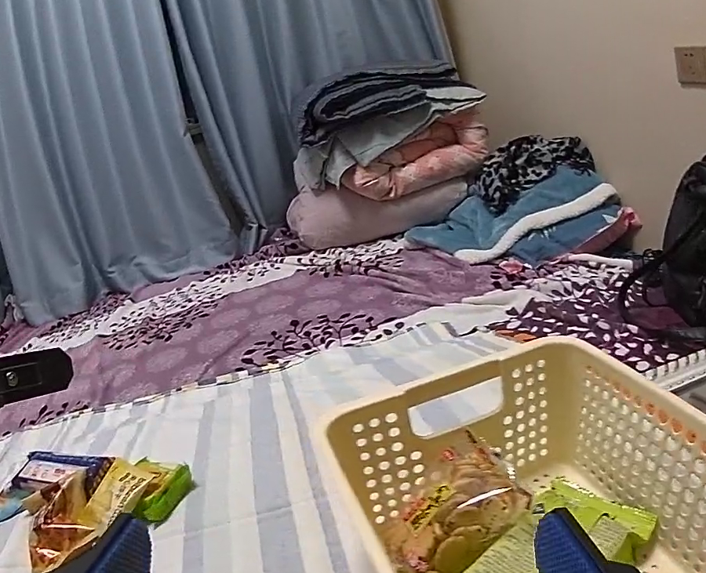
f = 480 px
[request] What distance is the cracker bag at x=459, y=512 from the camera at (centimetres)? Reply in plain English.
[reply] Depth: 24 cm.
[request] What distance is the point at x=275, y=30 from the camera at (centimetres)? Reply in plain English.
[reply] Depth: 159 cm.
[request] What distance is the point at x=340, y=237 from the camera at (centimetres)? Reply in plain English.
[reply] Depth: 146 cm.
